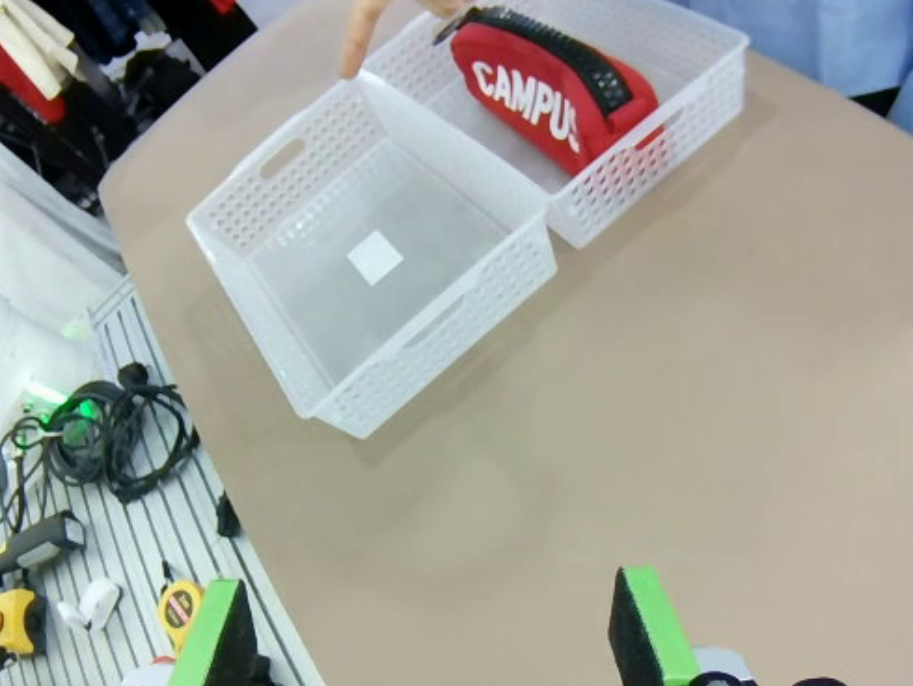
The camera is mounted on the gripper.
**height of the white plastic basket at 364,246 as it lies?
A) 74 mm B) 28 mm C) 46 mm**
A

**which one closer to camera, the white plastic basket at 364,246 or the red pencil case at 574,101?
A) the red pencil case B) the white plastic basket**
A

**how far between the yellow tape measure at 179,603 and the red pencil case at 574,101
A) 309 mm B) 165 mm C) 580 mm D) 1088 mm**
C

